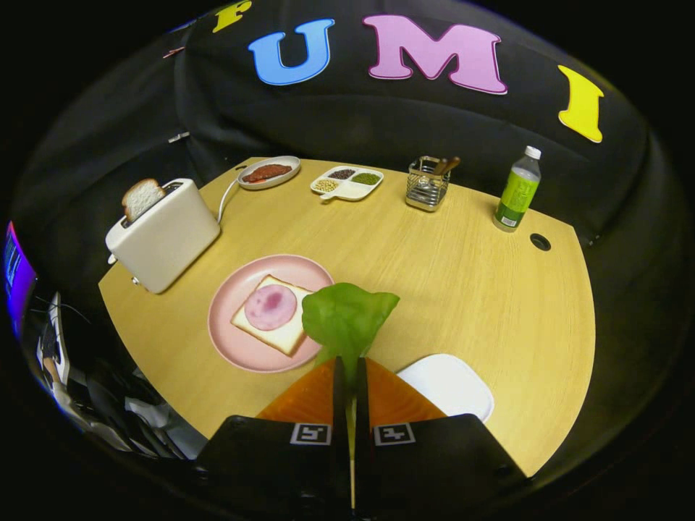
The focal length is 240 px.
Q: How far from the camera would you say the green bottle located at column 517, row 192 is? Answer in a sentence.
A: I'd say 34.5 cm.
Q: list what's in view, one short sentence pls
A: There's a toaster, plates and dishes of food, a wire basket, a bottle, a gripper and big colorful letters on a dark backdrop.
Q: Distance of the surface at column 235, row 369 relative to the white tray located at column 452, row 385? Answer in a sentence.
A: My estimate is 28.7 cm.
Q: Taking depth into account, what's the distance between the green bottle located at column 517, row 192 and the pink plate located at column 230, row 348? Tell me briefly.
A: About 56.7 cm.
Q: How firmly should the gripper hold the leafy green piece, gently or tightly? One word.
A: Gently
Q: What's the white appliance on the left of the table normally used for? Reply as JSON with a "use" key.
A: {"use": "toasting bread"}
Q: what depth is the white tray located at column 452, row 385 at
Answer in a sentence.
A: I'd estimate 22.9 cm.
